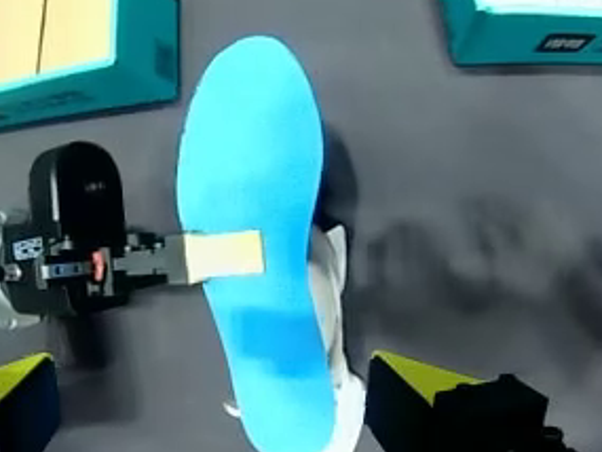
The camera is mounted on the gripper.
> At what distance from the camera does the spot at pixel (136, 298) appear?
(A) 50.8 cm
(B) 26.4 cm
(A)
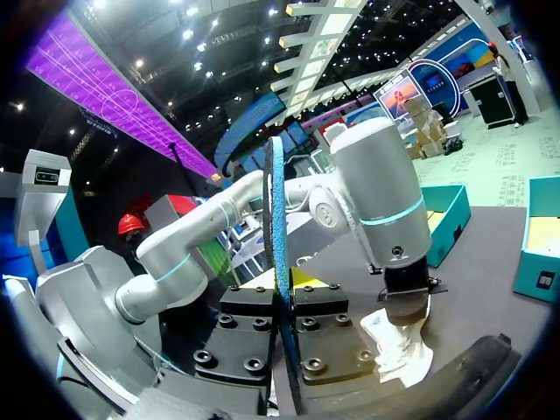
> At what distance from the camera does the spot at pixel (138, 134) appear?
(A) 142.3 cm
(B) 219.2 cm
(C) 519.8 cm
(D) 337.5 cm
(C)
